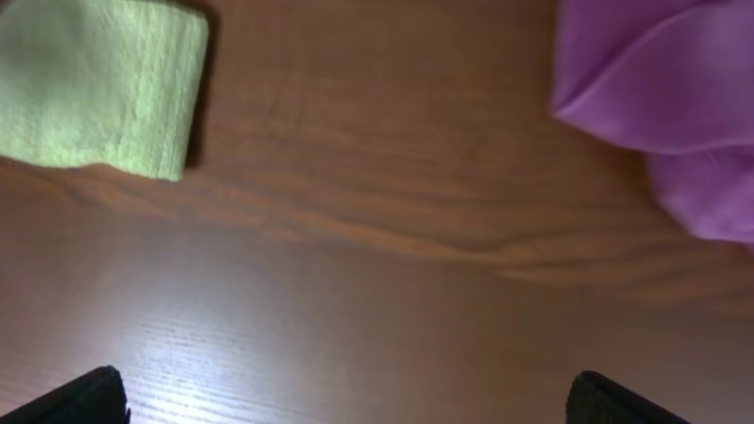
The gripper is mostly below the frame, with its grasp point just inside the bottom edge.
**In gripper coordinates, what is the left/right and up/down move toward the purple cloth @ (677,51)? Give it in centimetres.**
It's 20.9 centimetres right and 6.0 centimetres up.

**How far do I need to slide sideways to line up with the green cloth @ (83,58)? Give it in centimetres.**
It's 18.4 centimetres left.

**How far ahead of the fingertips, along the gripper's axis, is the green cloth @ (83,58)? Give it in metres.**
0.271 metres.

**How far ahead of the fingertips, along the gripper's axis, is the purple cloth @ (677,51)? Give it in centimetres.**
Something like 23.5 centimetres.

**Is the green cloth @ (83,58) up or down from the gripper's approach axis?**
Shift up.

